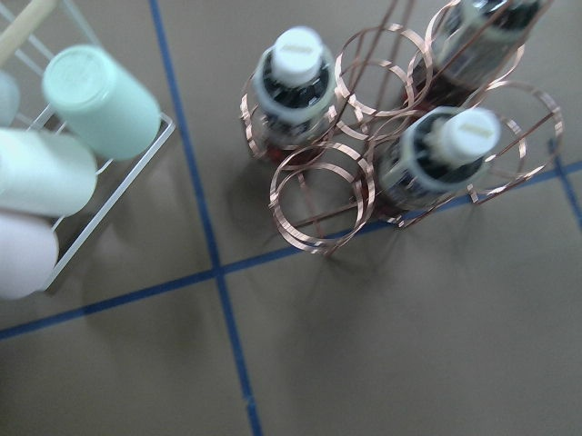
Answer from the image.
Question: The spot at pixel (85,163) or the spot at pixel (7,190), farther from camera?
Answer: the spot at pixel (85,163)

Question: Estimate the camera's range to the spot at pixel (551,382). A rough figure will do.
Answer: ~44 centimetres

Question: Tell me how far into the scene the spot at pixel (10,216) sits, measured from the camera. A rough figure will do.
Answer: ~34 centimetres

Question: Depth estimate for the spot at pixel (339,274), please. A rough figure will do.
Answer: ~46 centimetres

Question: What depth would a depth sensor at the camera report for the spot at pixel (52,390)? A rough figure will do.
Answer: ~43 centimetres

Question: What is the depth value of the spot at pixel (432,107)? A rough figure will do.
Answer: ~43 centimetres

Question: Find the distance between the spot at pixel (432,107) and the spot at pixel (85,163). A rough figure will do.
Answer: ~34 centimetres

